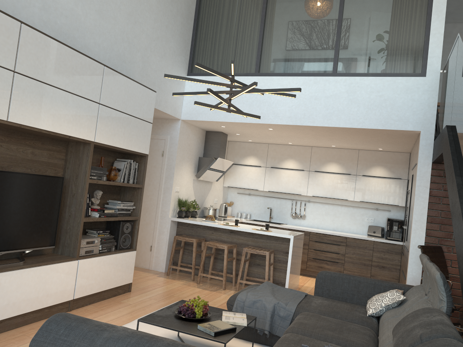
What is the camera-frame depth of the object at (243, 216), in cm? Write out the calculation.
Opposite edges: (236, 215), (250, 217)
Actual size parallel to the image plane ~ 29.1 cm
Size in the image = sqrt((250 - 236)**2 + (217 - 215)**2) = 14 px
Focal length ~ 400 px
Distance from the camera = focal length * actual size / size in the image = 400 * 29.1 / 14 = 831.4 cm
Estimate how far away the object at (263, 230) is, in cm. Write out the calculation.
Opposite edges: (252, 228), (272, 231)
Actual size parallel to the image plane ~ 29.6 cm
Size in the image = sqrt((272 - 252)**2 + (231 - 228)**2) = 20 px
Distance from the camera = focal length * actual size / size in the image = 400 * 29.6 / 20 = 592.0 cm
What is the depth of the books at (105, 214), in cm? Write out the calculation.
Opposite edges: (90, 214), (117, 215)
Actual size parallel to the image plane ~ 29.5 cm
Size in the image = sqrt((117 - 90)**2 + (215 - 214)**2) = 27 px
Distance from the camera = focal length * actual size / size in the image = 400 * 29.5 / 27 = 437.0 cm
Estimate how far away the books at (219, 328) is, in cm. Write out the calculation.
Opposite edges: (197, 326), (236, 329)
Actual size parallel to the image plane ~ 27.9 cm
Size in the image = sqrt((236 - 197)**2 + (329 - 326)**2) = 39 px
Distance from the camera = focal length * actual size / size in the image = 400 * 27.9 / 39 = 286.2 cm
